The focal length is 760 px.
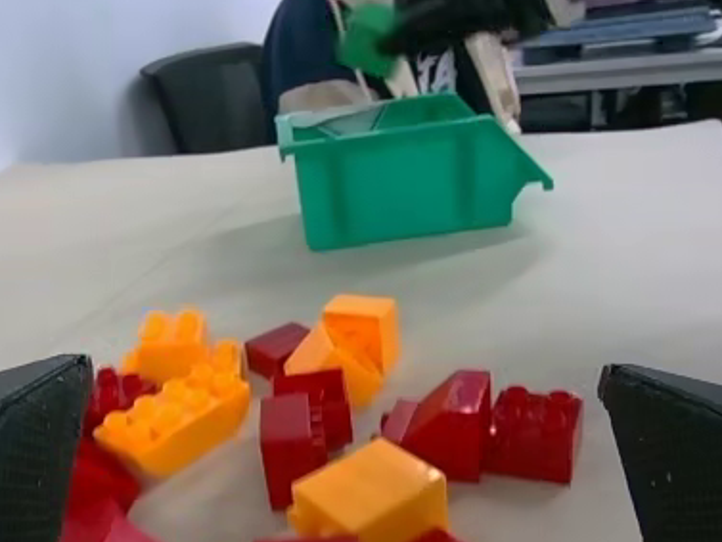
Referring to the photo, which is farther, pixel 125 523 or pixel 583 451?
pixel 583 451

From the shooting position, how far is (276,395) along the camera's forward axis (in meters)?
0.282

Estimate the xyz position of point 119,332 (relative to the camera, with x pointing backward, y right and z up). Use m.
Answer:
(-0.426, -0.139, -0.035)

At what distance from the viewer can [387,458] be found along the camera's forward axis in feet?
0.767

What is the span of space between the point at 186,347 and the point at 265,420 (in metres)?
0.089

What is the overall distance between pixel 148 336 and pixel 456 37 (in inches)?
9.89

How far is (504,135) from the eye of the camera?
19.62 inches

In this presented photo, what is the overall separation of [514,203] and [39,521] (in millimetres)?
529

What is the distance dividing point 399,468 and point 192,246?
1.214 feet

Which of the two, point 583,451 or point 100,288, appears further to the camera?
point 100,288

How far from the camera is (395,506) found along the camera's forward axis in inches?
8.46

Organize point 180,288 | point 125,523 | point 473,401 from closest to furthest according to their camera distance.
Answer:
point 125,523 < point 473,401 < point 180,288

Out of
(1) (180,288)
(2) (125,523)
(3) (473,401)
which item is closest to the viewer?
(2) (125,523)

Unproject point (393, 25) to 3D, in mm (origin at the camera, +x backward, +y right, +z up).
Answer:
(-462, 18, 144)

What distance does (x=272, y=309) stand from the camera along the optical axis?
435 mm

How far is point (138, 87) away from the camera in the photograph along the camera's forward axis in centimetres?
105.9

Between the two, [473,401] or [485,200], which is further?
[485,200]

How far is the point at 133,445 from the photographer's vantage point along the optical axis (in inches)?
10.84

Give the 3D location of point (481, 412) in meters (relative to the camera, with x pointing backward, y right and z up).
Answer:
(-0.268, 0.042, -0.050)

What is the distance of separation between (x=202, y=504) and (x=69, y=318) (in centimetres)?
22.4

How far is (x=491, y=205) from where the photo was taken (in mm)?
523

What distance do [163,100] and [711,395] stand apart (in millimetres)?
1093

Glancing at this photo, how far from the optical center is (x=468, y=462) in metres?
0.268
